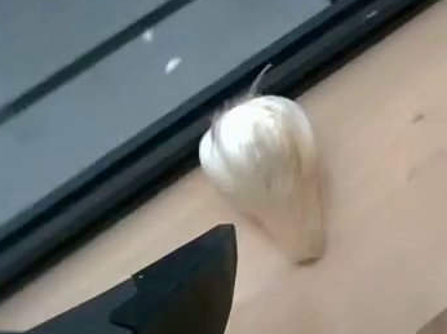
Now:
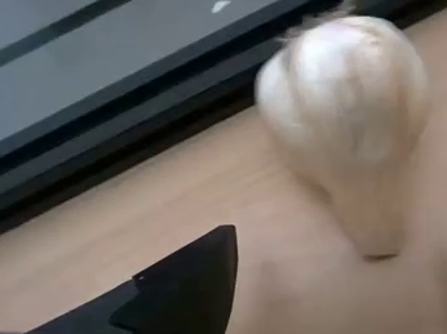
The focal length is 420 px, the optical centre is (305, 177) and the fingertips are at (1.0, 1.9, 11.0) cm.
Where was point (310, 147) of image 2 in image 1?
[240, 191]
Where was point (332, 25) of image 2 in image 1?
[242, 106]
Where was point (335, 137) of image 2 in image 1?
[254, 183]
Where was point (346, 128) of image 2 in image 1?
[260, 176]
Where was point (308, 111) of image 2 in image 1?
[233, 168]
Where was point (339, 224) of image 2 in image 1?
[273, 242]
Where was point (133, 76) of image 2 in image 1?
[102, 160]
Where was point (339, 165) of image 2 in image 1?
[261, 201]
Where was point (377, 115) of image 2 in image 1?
[279, 164]
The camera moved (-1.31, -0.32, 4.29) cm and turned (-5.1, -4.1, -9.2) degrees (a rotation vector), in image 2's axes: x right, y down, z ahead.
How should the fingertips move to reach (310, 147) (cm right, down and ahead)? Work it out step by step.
In image 1: (240, 191)
Lens distortion: small
Corrected for the turn = (240, 191) rotated by (5.1, 4.1, 9.2) degrees = (272, 146)
Parallax in x = 272 - 310 = -38 px
Pixels from centre = 272 - 305 = -33 px
Depth = (focal length * move right - pixels from centre * move ahead) / parallax = (420 * (-1.31) - (-33) * 4.29) / (-38) = (-550.2 - (-141.57)) / (-38) = -408.63 / (-38) = 10.8 cm
Right of the camera = (x - centre x) * depth / focal length = (310 - 305) * 10.8 / 420 = 0.1 cm
Down from the camera = (y - centre y) * depth / focal length = (147 - 177) * 10.8 / 420 = -0.8 cm
From the fingertips = (right, down, depth) - fingertips = (0.1, -0.8, 10.8) - (1.0, 1.9, 11.0) = (-0.9, -2.7, -0.2) cm
Would the fingertips close on that exact spot? no
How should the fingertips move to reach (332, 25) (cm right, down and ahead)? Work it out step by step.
In image 1: (242, 106)
Lens distortion: small
Corrected for the turn = (242, 106) rotated by (5.1, 4.1, 9.2) degrees = (287, 61)
Parallax in x = 287 - 332 = -45 px
Pixels from centre = 287 - 305 = -18 px
Depth = (focal length * move right - pixels from centre * move ahead) / parallax = (420 * (-1.31) - (-18) * 4.29) / (-45) = (-550.2 - (-77.22)) / (-45) = -472.98 / (-45) = 10.5 cm
Right of the camera = (x - centre x) * depth / focal length = (332 - 305) * 10.5 / 420 = 0.7 cm
Down from the camera = (y - centre y) * depth / focal length = (25 - 177) * 10.5 / 420 = -3.8 cm
From the fingertips = (right, down, depth) - fingertips = (0.7, -3.8, 10.5) - (1.0, 1.9, 11.0) = (-0.3, -5.7, -0.5) cm
Would the fingertips close on that exact spot? no
